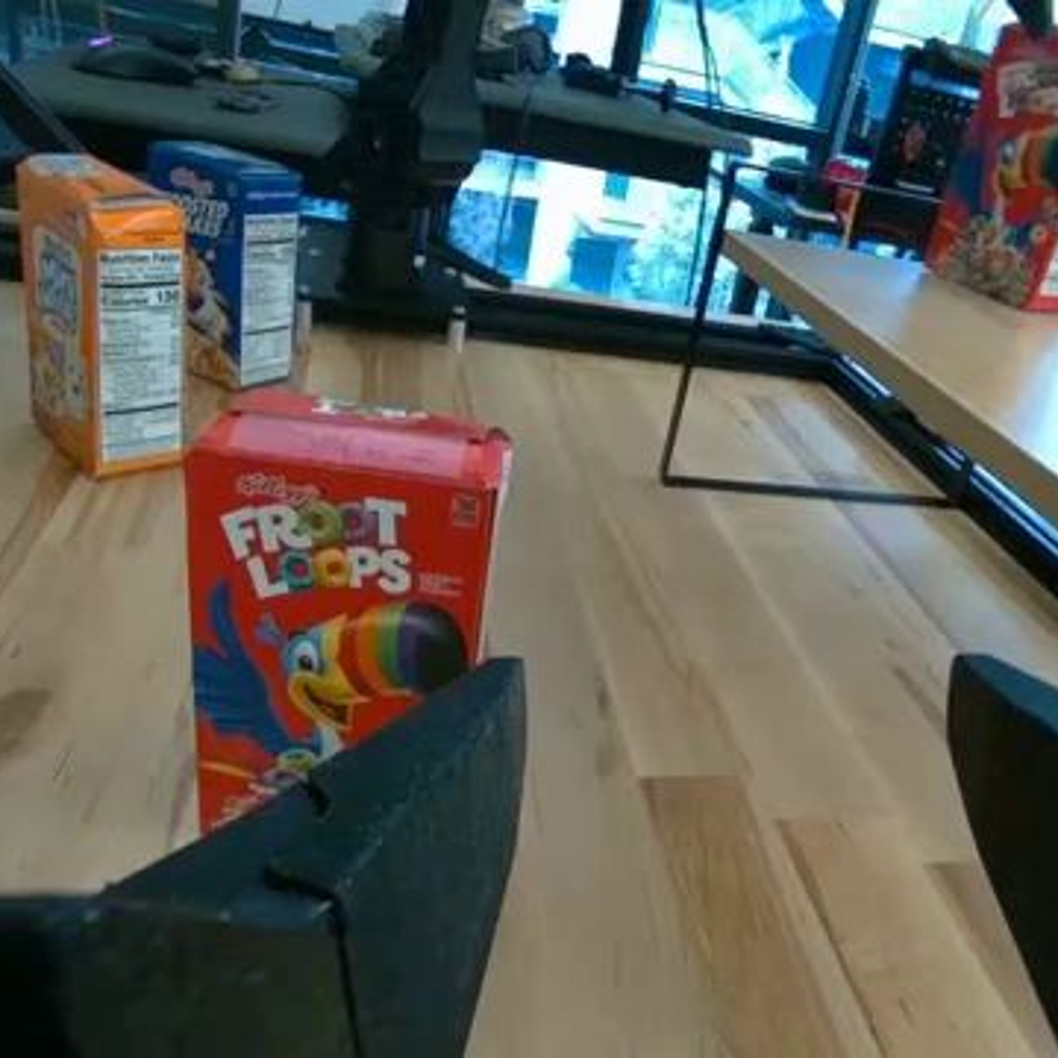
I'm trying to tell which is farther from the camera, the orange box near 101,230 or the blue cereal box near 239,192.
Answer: the blue cereal box
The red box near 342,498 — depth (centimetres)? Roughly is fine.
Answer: 23 cm
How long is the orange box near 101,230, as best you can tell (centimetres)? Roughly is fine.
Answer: 14 cm
